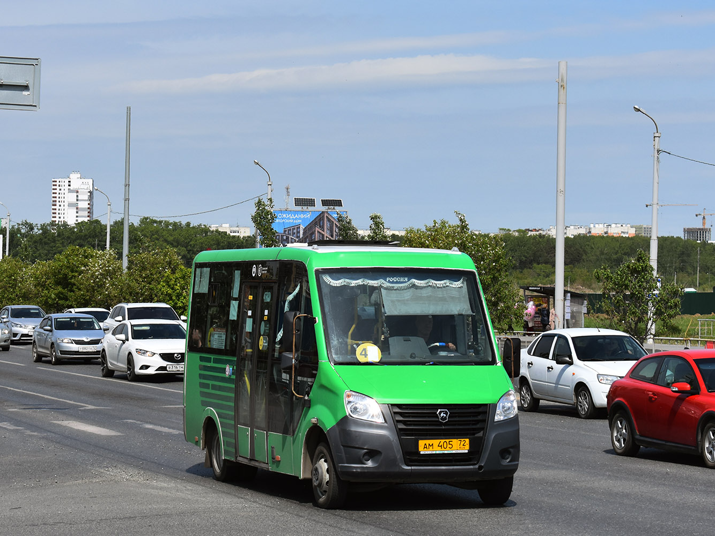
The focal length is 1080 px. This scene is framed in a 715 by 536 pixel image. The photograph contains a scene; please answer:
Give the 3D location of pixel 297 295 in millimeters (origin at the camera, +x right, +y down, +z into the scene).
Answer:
(-546, 249, 9880)

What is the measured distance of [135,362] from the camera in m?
27.8

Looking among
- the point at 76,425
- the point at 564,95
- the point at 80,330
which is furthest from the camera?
the point at 80,330

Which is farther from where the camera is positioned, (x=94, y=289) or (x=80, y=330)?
(x=94, y=289)

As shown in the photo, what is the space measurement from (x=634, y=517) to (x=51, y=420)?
1195 cm

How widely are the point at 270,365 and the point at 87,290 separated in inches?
1865

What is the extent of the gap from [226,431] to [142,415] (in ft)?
27.8

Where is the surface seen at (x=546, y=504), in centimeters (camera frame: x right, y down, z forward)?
(172, 216, 980)

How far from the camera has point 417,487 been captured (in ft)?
35.5

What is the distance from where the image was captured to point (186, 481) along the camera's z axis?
11408 millimetres

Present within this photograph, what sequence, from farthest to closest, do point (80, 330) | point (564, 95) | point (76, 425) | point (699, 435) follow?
1. point (80, 330)
2. point (564, 95)
3. point (76, 425)
4. point (699, 435)

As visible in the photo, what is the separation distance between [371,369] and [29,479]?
4.68 metres

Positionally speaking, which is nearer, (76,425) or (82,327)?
(76,425)

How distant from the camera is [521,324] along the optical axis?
167 ft

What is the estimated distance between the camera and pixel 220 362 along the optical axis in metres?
11.1

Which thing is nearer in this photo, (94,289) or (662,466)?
(662,466)

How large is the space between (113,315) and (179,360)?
11885 millimetres

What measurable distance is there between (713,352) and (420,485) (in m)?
4.66

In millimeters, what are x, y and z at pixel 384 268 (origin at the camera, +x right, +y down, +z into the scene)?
(246, 7, 9850)

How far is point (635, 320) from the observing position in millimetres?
30849

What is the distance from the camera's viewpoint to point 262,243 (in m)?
61.7

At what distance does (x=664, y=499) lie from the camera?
10099mm

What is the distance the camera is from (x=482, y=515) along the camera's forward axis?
9.14 meters
